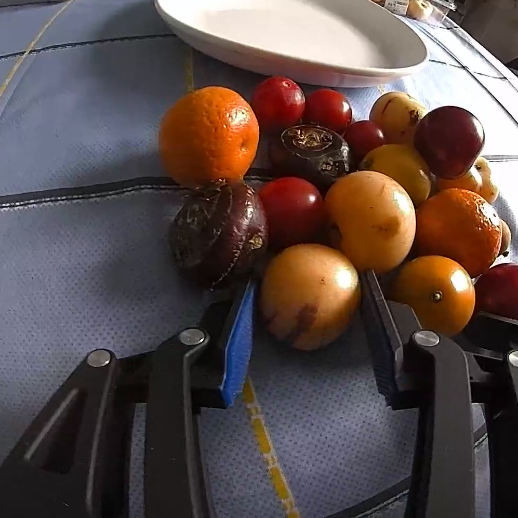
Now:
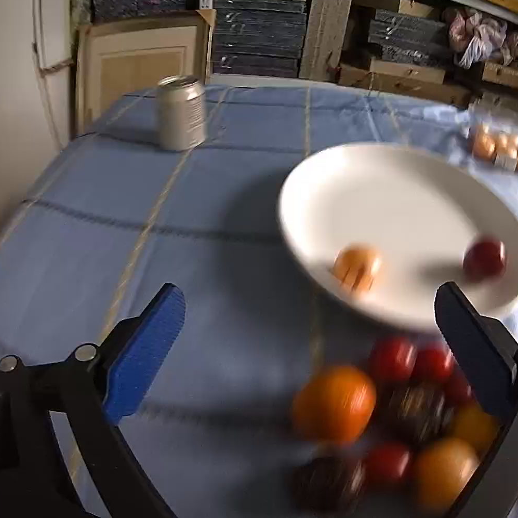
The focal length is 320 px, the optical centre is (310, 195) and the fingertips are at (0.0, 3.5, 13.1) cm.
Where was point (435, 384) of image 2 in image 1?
[334, 128]
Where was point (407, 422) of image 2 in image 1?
[306, 155]
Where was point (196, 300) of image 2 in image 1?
[66, 90]
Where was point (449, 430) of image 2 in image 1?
[363, 167]
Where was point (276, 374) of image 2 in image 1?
[146, 134]
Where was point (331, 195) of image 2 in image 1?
[211, 2]
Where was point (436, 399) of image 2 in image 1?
[338, 139]
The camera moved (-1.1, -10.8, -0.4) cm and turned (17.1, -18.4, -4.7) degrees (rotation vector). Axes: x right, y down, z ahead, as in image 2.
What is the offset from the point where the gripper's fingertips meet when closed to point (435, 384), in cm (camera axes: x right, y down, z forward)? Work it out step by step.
Match in image 1: (334, 128)
Lens distortion: too large to triangulate
Depth ≈ 17.3 cm
Right of the camera ≈ 8.2 cm
Down from the camera ≈ 12.4 cm
Offset = (right, down, depth) - fingertips = (8.2, 12.4, 17.3) - (0.0, 3.5, 13.1) = (8.2, 8.9, 4.2) cm
Would the fingertips close on that exact spot? no
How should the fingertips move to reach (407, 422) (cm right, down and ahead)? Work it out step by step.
Match in image 1: (306, 155)
Lens distortion: too large to triangulate
Depth ≈ 14.9 cm
Right of the camera ≈ 5.7 cm
Down from the camera ≈ 13.5 cm
Offset = (right, down, depth) - fingertips = (5.7, 13.5, 14.9) - (0.0, 3.5, 13.1) = (5.7, 10.0, 1.8) cm
Would the fingertips close on that exact spot? no
